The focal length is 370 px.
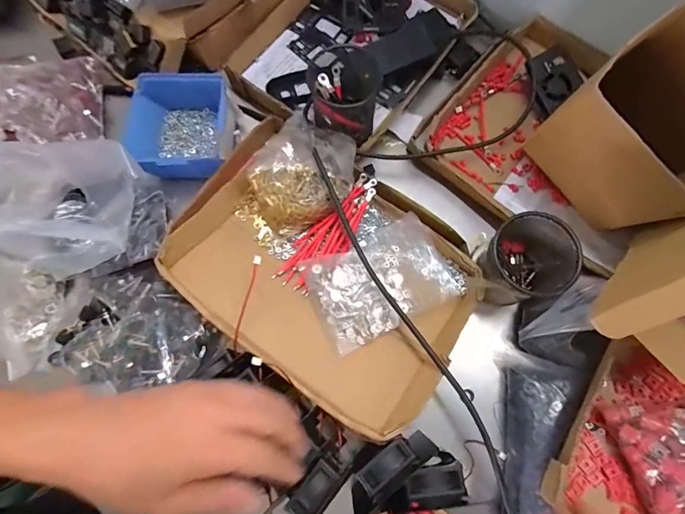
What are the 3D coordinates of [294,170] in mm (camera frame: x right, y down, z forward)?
(-58, -105, 449)

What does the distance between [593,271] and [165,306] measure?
49.6 cm

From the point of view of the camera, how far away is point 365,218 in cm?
47.2

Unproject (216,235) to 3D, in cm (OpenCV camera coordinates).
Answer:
(-16.0, -2.7, 47.3)

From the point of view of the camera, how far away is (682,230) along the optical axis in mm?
337

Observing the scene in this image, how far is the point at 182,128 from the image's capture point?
0.535 meters

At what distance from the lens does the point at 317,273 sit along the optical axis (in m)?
0.445

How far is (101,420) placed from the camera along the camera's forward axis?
0.223 m

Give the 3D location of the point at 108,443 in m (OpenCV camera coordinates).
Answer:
(-0.135, 0.108, 0.216)

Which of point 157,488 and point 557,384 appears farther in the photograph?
point 557,384

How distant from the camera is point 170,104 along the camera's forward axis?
0.533m

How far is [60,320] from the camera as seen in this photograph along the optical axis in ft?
1.504

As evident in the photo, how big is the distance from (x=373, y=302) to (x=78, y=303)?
364 mm

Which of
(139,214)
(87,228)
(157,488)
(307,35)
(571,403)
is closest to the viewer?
(157,488)

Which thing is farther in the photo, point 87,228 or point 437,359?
point 437,359

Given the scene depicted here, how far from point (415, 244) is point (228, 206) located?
24.3 cm

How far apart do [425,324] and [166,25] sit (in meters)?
0.541

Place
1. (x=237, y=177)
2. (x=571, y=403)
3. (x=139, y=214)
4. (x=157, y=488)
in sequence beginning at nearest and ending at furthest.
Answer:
(x=157, y=488) → (x=571, y=403) → (x=139, y=214) → (x=237, y=177)

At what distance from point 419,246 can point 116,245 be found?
1.076 feet

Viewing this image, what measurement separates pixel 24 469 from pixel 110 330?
0.858 ft

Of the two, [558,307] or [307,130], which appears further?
[307,130]

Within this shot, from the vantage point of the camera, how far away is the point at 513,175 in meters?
0.490

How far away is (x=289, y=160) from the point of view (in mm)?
446
